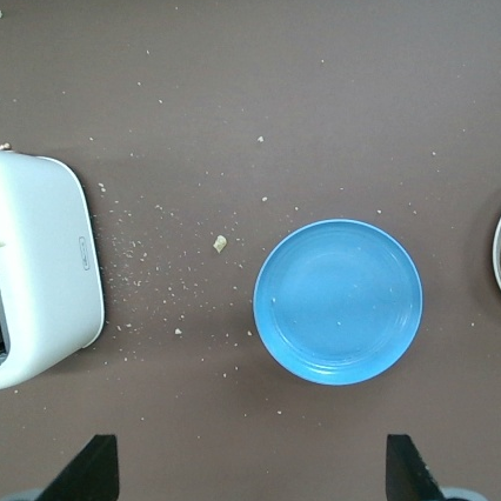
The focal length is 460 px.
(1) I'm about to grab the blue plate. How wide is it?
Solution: 0.196 m
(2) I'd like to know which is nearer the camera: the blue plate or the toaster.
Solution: the toaster
